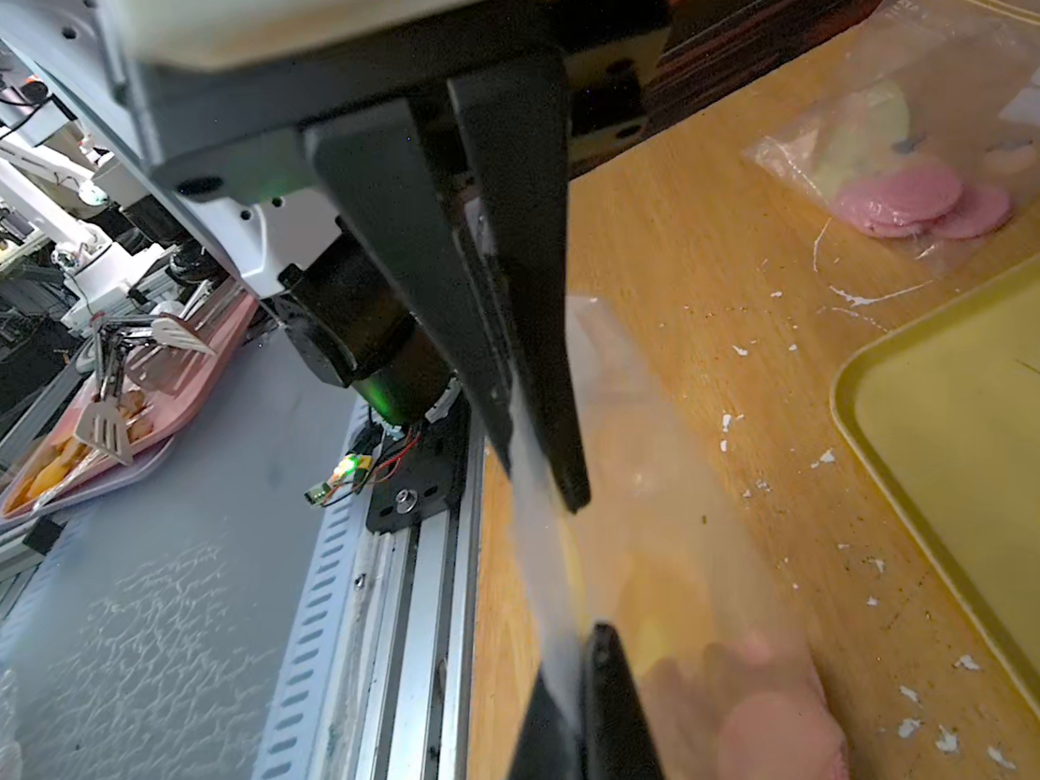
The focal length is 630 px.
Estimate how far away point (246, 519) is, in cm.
50.2
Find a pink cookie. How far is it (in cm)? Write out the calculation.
Pixel: (984, 205)
Edge pixels: (953, 238), (1000, 189)
Size in pixels = √((1000 - 953)² + (238 - 189)²) = 68 px
True size ≈ 3.9 cm
Distance = focal length · true size / size in pixels = 630 · 3.9 / 68 = 36.1 cm
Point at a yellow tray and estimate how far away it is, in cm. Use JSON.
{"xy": [1009, 411], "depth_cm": 27.2}
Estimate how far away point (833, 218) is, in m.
0.419
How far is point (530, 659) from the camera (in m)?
0.303
